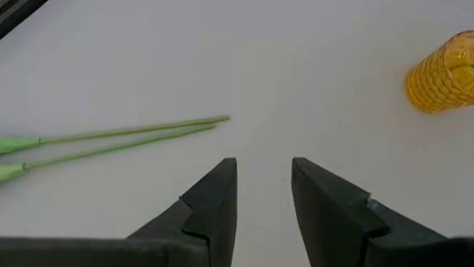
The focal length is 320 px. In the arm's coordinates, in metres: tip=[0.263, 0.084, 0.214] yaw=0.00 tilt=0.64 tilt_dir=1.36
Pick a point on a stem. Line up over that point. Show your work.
Stem: at (199, 128)
Spot straight below the gripper: (213, 201)
Offset right in the image ≈ -0.017 m
Offset up in the image ≈ 0.073 m
Image right, in the arm's axes = (cos(yaw), sin(yaw)) = (cos(0.00), sin(0.00)) = (1.000, 0.000)
Image up, in the arm's axes = (-sin(yaw), cos(yaw)) = (0.000, 1.000)
Move = offset right × image right + offset up × image up = -0.017 × (1.000, 0.000) + 0.073 × (0.000, 1.000) = (-0.017, 0.073) m
New position = tip + move = (0.263, 0.084) + (-0.017, 0.073) = (0.246, 0.157) m
Length of the move = √((-0.017)² + 0.073²) = 0.075 m
Already lined up (within 0.02 m)? 0.075 ≥ 0.02, so no
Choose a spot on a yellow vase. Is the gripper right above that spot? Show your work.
Yellow vase: at (459, 78)
Spot straight below the gripper: (213, 201)
Offset right in the image ≈ 0.224 m
Offset up in the image ≈ 0.110 m
Image right, in the arm's axes = (cos(yaw), sin(yaw)) = (cos(0.00), sin(0.00)) = (1.000, 0.000)
Image up, in the arm's axes = (-sin(yaw), cos(yaw)) = (0.000, 1.000)
Move = offset right × image right + offset up × image up = 0.224 × (1.000, 0.000) + 0.110 × (0.000, 1.000) = (0.224, 0.110) m
New position = tip + move = (0.263, 0.084) + (0.224, 0.110) = (0.487, 0.194) m
Length of the move = √(0.224² + 0.110²) = 0.250 m
Lined up (within 0.02 m)? 0.250 ≥ 0.02, so no
